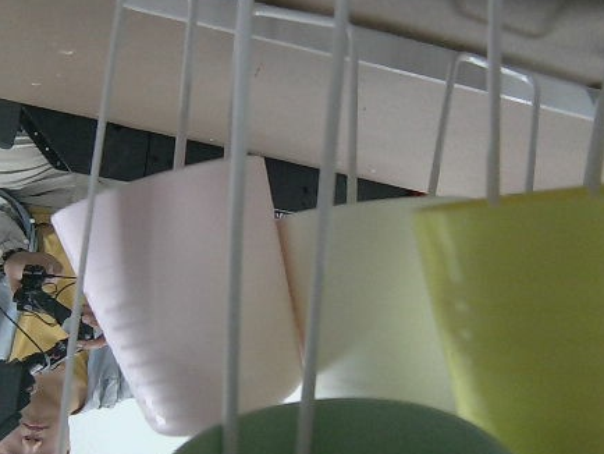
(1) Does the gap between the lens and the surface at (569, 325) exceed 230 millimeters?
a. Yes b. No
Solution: b
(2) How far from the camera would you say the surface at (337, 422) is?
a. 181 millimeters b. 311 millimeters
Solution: a
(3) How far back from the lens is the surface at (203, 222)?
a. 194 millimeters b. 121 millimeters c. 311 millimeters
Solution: a
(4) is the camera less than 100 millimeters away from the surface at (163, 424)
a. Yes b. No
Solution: b
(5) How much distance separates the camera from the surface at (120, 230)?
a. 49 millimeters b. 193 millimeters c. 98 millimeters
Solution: b
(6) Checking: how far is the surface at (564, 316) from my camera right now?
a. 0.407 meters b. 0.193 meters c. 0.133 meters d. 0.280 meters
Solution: c
